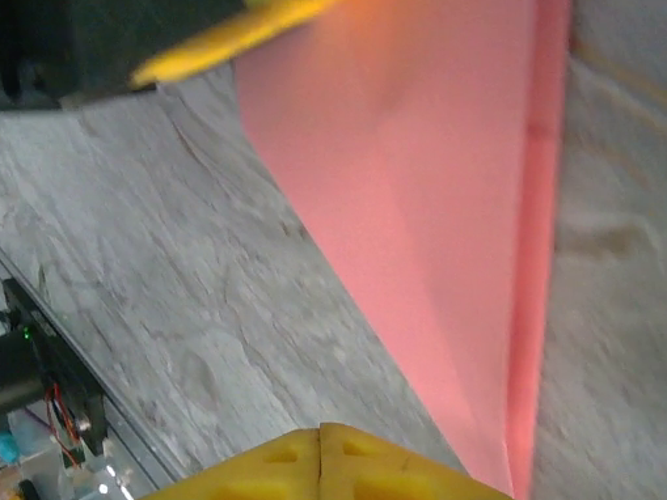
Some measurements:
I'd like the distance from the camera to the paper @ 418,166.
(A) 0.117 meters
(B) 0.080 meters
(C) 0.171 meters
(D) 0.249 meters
(A) 0.117 meters
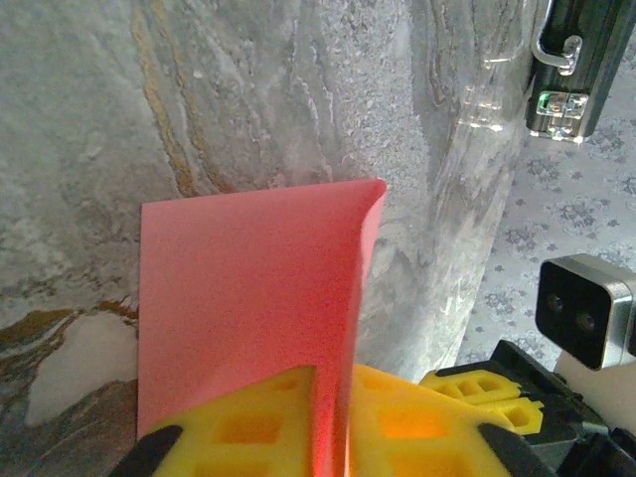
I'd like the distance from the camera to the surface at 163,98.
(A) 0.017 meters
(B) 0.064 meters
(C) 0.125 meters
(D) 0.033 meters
(B) 0.064 meters
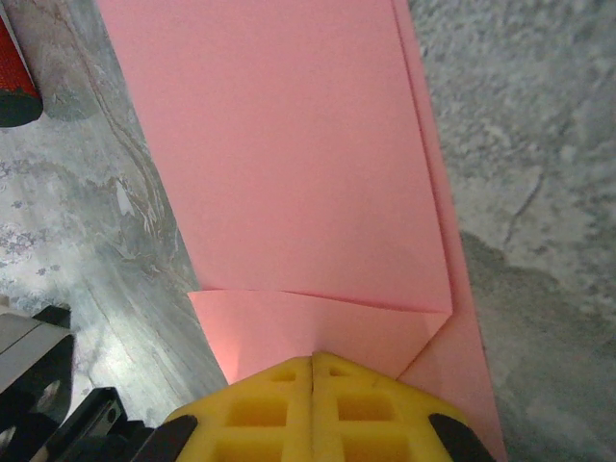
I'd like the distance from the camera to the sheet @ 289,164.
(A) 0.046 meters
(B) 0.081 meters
(B) 0.081 meters
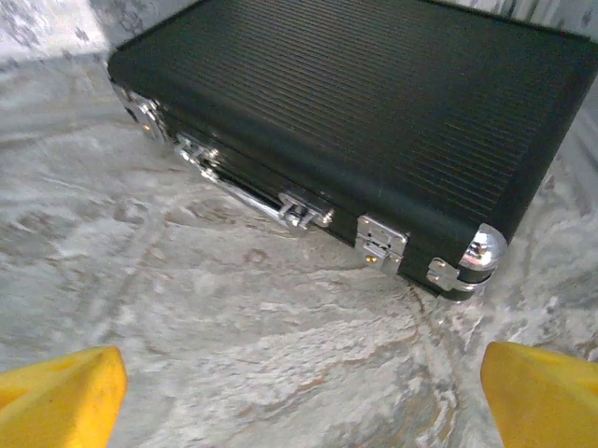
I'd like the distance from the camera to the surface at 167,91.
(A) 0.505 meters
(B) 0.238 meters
(B) 0.238 meters
